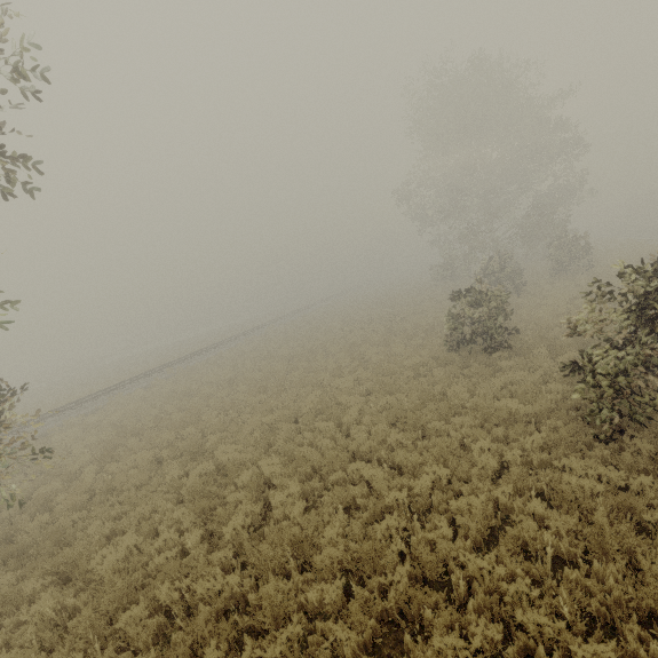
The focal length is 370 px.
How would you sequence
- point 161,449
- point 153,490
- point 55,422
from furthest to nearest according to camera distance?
point 55,422, point 161,449, point 153,490

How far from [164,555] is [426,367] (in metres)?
10.5

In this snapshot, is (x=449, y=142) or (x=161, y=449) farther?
(x=449, y=142)

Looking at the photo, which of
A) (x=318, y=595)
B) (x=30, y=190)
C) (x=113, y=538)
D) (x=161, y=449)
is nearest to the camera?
(x=318, y=595)

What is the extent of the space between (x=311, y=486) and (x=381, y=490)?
6.92ft

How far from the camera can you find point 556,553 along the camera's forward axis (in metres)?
5.47

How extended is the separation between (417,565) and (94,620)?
5375 millimetres

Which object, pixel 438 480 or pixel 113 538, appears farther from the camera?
pixel 113 538

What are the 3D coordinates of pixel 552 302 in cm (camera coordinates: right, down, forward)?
(1164, -132, 1914)

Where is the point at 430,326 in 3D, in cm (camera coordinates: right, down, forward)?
(557, -7, 2002)

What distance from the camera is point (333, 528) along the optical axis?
6683 millimetres

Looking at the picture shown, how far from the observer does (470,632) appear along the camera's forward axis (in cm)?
438

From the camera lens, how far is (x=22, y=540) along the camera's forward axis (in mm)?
8777

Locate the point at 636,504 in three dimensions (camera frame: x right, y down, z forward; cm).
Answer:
(471, 269, 551)

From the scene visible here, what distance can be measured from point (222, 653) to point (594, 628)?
477 centimetres

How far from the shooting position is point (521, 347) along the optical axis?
14151 millimetres

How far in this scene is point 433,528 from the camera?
645 cm

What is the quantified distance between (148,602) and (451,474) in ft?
20.3

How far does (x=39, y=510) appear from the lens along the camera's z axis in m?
11.0

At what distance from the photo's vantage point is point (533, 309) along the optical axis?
63.7 feet

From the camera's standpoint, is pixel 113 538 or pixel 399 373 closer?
pixel 113 538
